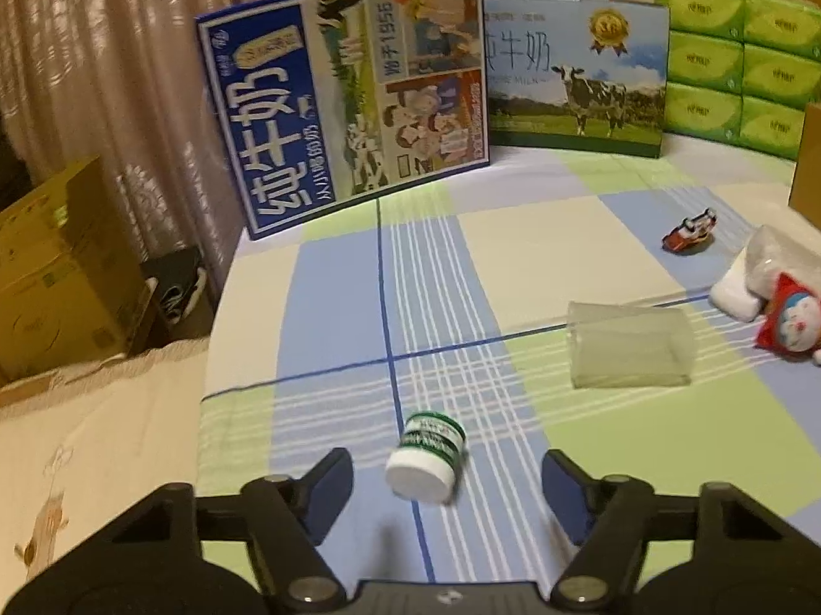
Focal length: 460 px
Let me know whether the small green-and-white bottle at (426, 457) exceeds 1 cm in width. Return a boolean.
True
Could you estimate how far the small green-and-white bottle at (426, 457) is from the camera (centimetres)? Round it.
About 19 cm.
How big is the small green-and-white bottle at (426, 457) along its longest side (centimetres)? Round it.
About 4 cm.
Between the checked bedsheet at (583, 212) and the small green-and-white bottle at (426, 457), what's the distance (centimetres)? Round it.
About 30 cm.
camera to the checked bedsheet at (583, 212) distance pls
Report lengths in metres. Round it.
About 0.40 m.
